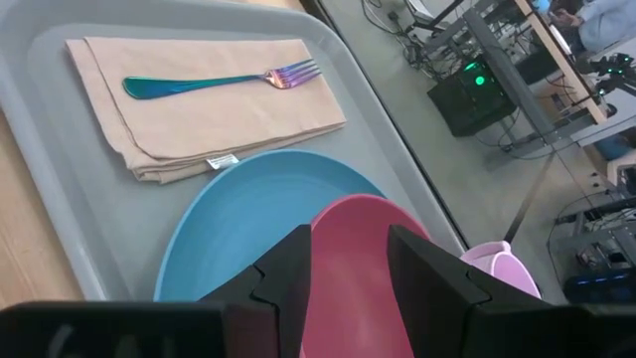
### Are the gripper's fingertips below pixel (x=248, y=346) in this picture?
No.

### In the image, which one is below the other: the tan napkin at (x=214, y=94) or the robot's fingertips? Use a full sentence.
In the image, the robot's fingertips are below the tan napkin at (x=214, y=94).

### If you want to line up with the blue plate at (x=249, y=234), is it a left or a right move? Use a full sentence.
To reach the blue plate, the hand has to go left.

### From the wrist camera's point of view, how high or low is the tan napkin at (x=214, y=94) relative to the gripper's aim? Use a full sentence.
Relative to where the jaws point in the wrist view, the tan napkin is 1 in up.

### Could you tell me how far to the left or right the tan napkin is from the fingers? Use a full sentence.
The off-center distance of the tan napkin from the gripper centerline is 4 in to the left.

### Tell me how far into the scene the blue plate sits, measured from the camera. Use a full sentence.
Seen from the camera, the blue plate lies at a depth of 10 in.

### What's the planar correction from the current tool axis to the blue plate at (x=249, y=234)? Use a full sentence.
Aligning the claw with the blue plate at (x=249, y=234) in the tool frame takes 2 in to the left and 3 in down.

